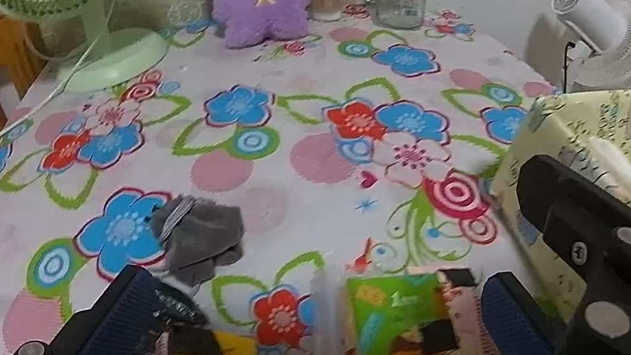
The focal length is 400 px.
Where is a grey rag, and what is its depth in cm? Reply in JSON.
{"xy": [203, 233], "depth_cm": 23.4}
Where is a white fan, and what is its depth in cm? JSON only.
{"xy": [623, 28], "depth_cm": 59.2}
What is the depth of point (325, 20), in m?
0.589
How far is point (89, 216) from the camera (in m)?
0.284
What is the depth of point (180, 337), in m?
0.168
